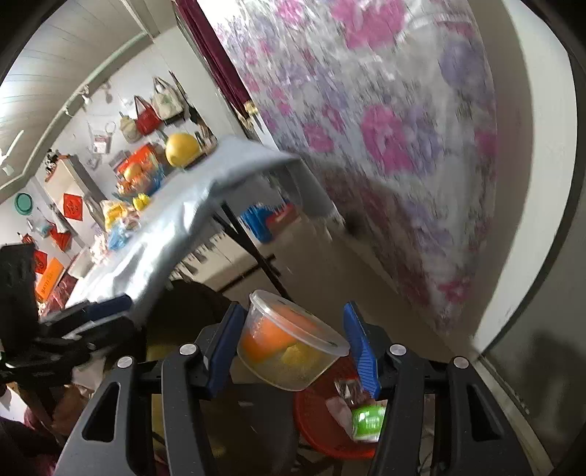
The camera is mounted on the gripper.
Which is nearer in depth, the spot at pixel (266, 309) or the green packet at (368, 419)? The spot at pixel (266, 309)
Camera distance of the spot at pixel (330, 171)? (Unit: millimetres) Roughly 554 mm
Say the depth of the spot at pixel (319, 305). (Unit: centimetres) Roughly 96.4 cm
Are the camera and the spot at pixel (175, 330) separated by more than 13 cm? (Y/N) Y
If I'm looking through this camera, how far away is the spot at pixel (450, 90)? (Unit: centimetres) Roughly 11.3 cm
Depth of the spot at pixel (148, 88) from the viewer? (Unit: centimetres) Roughly 168.4 cm
